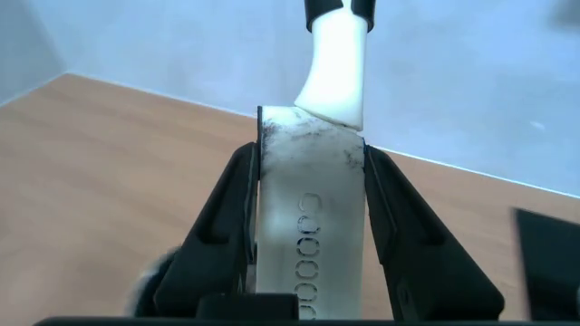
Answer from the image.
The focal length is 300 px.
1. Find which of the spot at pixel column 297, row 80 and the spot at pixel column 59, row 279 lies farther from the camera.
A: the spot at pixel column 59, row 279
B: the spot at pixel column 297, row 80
B: the spot at pixel column 297, row 80
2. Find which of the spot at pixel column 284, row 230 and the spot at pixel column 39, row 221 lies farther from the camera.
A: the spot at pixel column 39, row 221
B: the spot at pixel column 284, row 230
A: the spot at pixel column 39, row 221
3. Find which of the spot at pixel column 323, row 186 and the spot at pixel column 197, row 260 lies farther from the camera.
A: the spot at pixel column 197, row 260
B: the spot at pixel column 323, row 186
B: the spot at pixel column 323, row 186
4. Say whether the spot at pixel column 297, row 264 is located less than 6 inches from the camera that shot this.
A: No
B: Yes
B: Yes
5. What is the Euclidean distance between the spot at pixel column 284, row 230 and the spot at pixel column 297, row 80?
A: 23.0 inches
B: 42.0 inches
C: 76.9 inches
A: 23.0 inches
